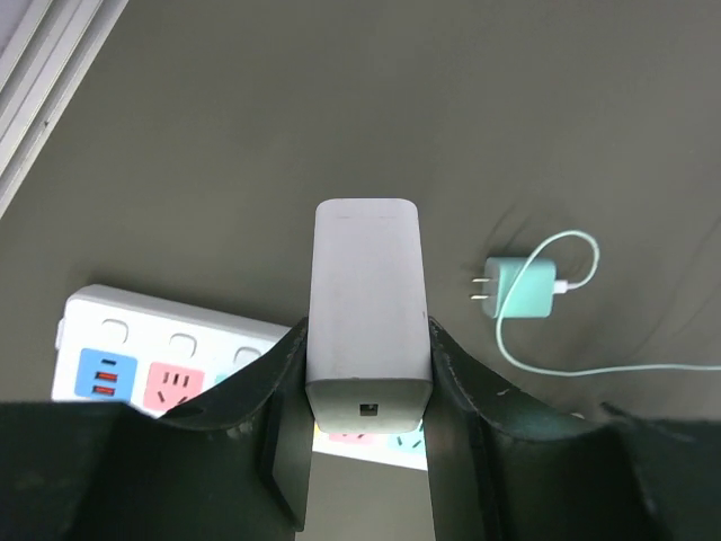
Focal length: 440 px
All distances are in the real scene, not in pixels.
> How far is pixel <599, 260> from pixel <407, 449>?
20.8 cm
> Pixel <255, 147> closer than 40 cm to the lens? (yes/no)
Yes
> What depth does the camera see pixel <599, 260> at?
34.3 cm
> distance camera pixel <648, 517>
3.1 cm
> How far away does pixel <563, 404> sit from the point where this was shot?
36.8 cm
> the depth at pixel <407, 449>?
32.2 cm
